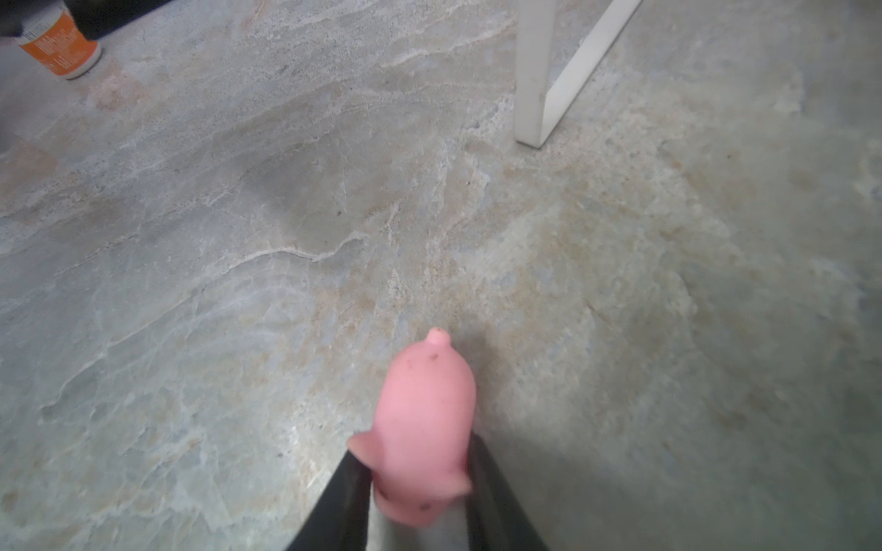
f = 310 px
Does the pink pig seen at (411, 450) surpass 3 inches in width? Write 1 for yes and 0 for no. 0
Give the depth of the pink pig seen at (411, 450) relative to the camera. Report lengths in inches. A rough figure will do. 3 inches
